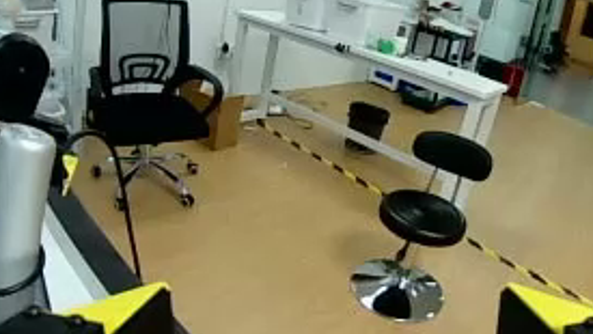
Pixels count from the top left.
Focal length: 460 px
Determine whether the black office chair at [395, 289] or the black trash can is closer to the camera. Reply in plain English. In the comparison between the black office chair at [395, 289] and the black trash can, the closer to the camera is the black office chair.
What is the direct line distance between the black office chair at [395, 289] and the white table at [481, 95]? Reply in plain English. Straight-line distance, the black office chair at [395, 289] to the white table at [481, 95]: 34.4 inches.
